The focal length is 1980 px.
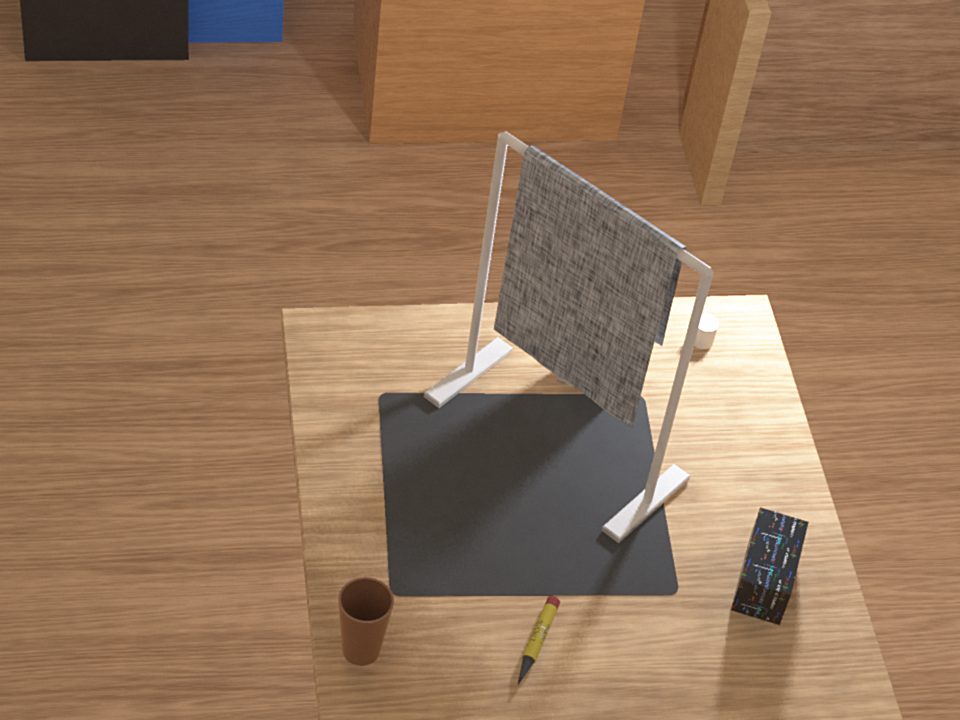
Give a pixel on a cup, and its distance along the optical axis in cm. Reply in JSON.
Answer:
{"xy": [364, 618], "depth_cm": 252.7}

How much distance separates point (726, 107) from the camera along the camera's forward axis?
4264 millimetres

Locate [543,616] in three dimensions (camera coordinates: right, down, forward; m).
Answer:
(0.083, 0.335, 2.579)

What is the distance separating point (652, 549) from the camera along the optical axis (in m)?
2.692

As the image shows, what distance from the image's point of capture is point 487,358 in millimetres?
2883

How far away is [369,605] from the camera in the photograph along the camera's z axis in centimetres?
250.9

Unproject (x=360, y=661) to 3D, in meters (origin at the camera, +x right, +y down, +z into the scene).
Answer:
(-0.152, 0.383, 2.511)

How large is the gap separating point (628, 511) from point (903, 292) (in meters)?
1.831

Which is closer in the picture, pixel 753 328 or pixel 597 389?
pixel 597 389

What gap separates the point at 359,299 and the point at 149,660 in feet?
3.243

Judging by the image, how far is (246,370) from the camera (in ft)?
13.148

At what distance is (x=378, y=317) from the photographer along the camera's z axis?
9.625 ft

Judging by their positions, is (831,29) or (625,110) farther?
(625,110)

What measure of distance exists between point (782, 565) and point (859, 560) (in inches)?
50.48

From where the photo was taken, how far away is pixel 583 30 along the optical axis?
4340 millimetres

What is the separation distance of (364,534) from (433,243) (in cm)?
172.1

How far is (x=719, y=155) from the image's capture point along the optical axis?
4.368 meters

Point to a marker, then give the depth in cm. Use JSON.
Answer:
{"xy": [538, 635], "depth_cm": 255.7}

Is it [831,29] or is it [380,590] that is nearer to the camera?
[380,590]
